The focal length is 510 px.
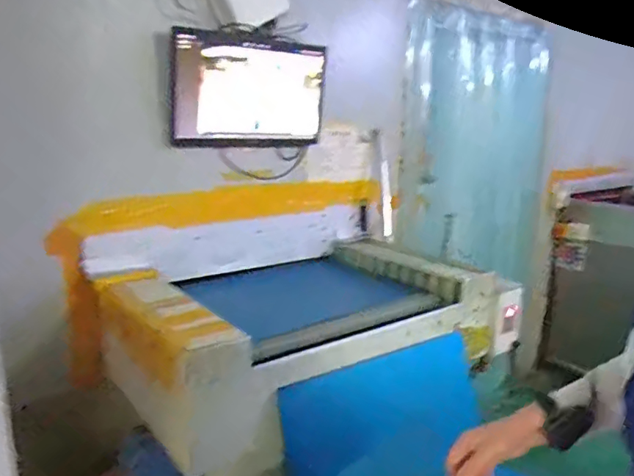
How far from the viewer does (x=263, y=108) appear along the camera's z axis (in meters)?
1.574

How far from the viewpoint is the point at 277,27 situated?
1545 millimetres

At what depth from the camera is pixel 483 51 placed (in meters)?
2.109

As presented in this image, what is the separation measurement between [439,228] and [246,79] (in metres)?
1.170

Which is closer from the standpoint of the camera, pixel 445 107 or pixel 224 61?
pixel 224 61

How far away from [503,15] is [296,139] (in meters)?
1.123

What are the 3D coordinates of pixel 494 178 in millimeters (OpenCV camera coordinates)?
(809, -269, 2334)

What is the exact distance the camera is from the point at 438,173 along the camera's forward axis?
2.181m

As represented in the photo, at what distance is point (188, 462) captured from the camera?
3.519 ft

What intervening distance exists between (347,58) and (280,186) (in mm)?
480

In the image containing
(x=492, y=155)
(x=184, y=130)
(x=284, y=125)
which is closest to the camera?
(x=184, y=130)

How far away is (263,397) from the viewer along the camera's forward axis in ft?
3.475

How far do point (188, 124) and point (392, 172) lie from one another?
2.658 ft

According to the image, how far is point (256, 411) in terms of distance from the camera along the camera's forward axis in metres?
1.064

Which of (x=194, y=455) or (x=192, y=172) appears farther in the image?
(x=192, y=172)

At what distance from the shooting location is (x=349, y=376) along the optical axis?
1.139 meters

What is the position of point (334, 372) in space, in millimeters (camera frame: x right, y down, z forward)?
(38, 295, 1126)

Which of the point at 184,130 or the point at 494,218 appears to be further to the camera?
the point at 494,218

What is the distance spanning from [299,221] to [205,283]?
17.72 inches

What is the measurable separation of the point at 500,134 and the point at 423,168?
1.498 feet

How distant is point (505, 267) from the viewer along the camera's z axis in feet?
8.595

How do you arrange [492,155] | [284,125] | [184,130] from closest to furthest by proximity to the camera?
[184,130]
[284,125]
[492,155]

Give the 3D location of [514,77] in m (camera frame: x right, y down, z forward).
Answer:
(0.868, -0.707, 2.262)
